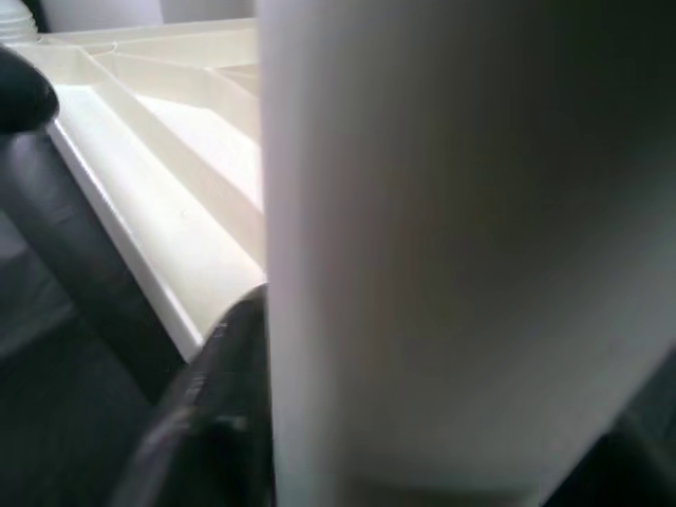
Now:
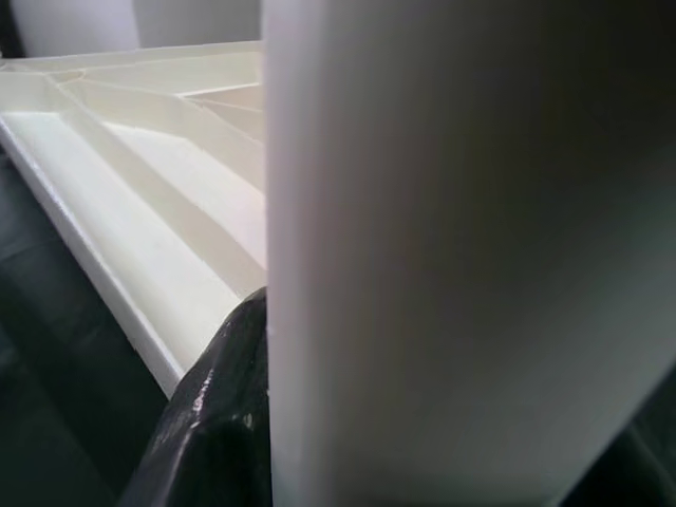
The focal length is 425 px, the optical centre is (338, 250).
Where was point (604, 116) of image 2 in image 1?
out of view
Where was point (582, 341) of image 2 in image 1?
out of view
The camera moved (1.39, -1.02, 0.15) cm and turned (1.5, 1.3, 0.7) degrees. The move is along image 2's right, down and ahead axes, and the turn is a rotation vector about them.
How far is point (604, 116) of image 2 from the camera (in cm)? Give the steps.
Match in image 1: out of view, so can't triangulate
Depth by eye ≈ 4.1 cm
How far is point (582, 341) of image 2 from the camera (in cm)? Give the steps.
Match in image 1: out of view, so can't triangulate
Depth by eye ≈ 5.5 cm
